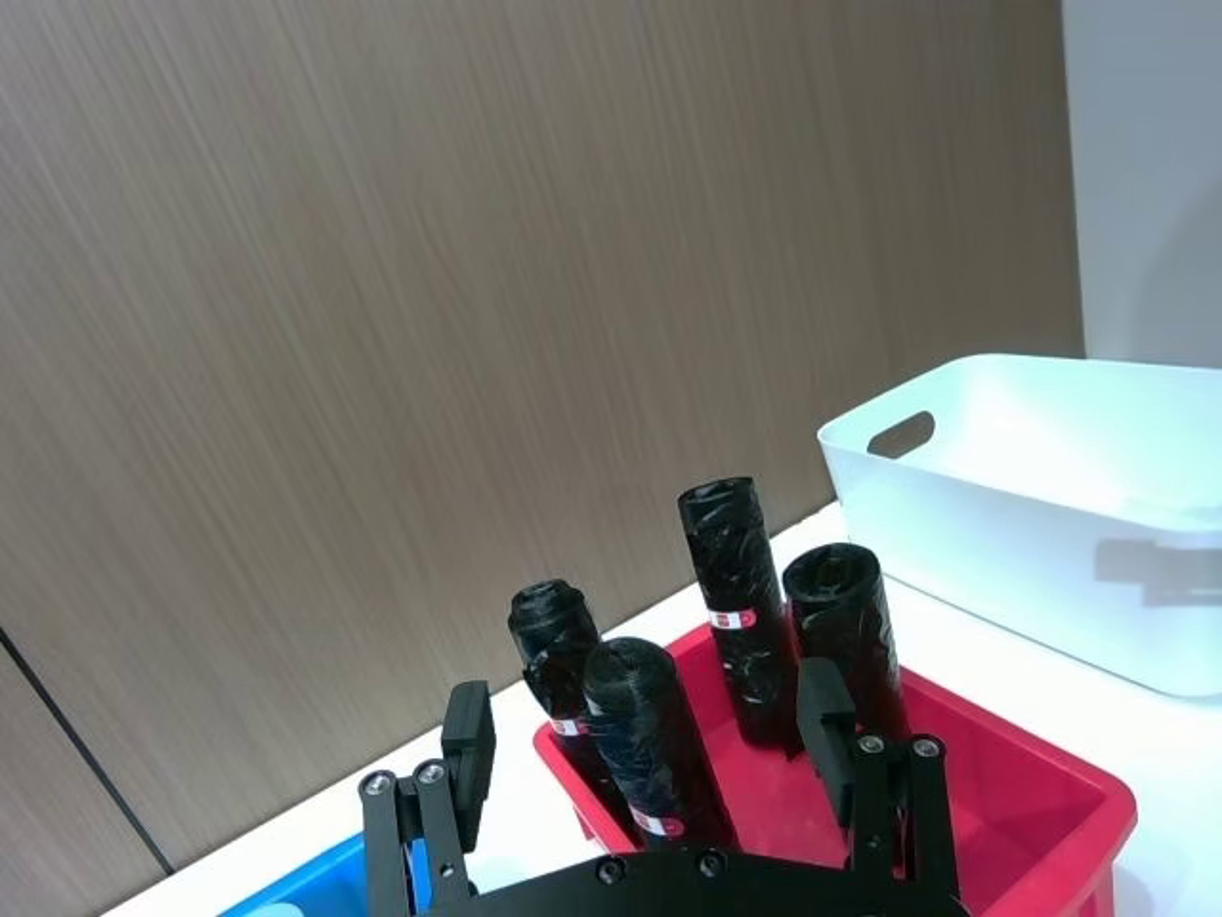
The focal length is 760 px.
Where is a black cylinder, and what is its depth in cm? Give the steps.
Pixel: (642, 725)
Edge pixels: (609, 766), (697, 734)
Size in pixels = √((697 − 609)² + (766 − 734)²) = 94 px
True size ≈ 3.9 cm
Distance = focal length × true size / size in pixels = 760 × 3.9 / 94 = 31.5 cm
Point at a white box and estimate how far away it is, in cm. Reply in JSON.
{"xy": [1054, 511], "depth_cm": 40.6}
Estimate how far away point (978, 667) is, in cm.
47.2
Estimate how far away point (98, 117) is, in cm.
42.5
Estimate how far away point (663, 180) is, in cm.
58.9
